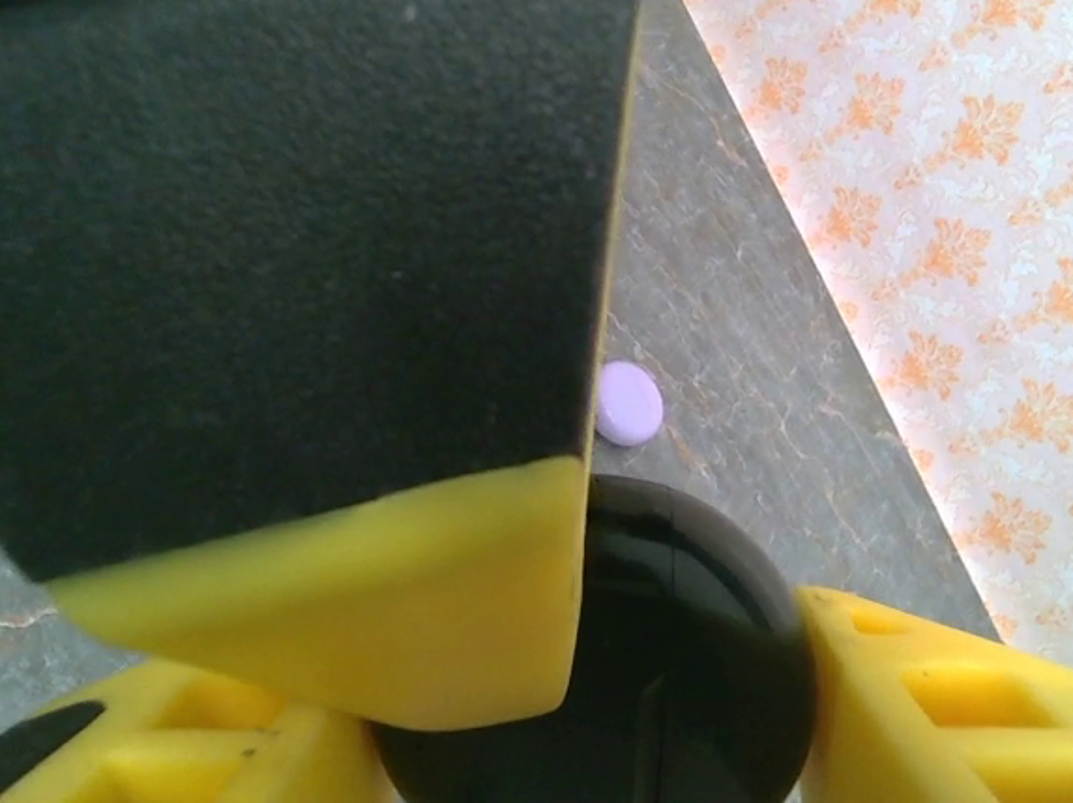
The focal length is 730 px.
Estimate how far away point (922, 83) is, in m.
0.586
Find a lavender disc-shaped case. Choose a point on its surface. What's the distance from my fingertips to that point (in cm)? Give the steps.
Where the fingertips would meet: pixel (602, 622), depth ≈ 9.3 cm
Lavender disc-shaped case: pixel (628, 405), depth ≈ 40.7 cm
Forward = object depth - fingertip depth = 40.7 - 9.3 = 31.4 cm
Right of the fingertips ≈ 1.6 cm
Down from the fingertips ≈ -0.3 cm
Straight-line distance = √(forward² + right² + down²) = √(31.4² + 1.6² + (-0.3)²) = 31.4 cm
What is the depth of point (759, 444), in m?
0.489
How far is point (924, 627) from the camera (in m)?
0.079
